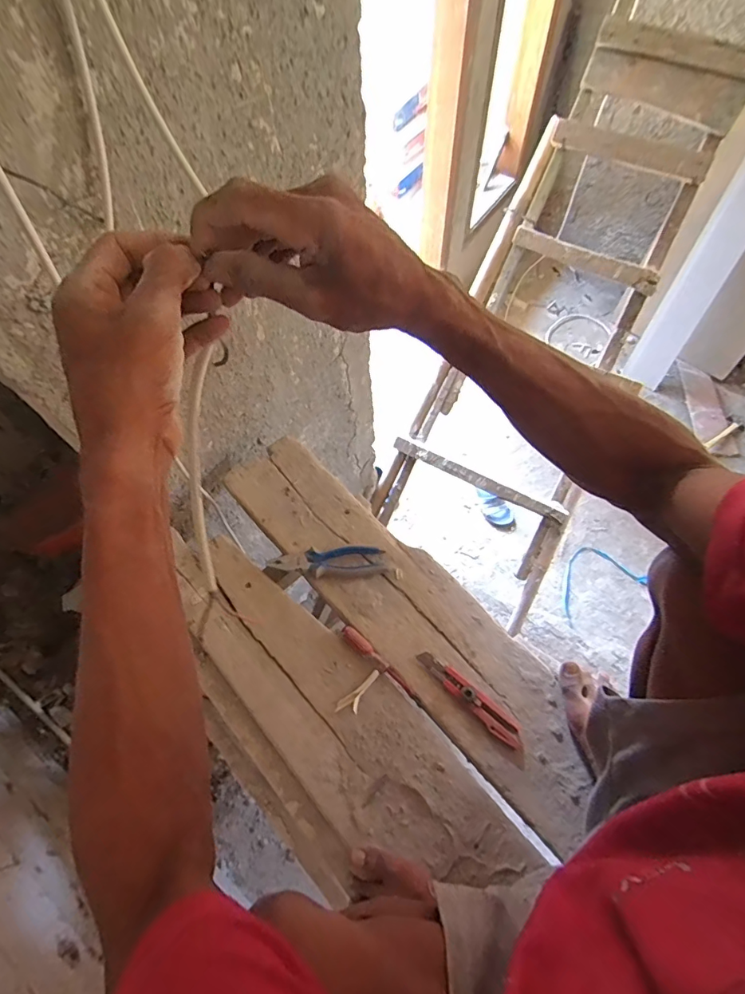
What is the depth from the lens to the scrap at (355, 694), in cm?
66.8
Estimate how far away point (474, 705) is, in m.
0.658
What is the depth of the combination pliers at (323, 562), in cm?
76.4
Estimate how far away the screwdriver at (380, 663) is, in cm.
69.1
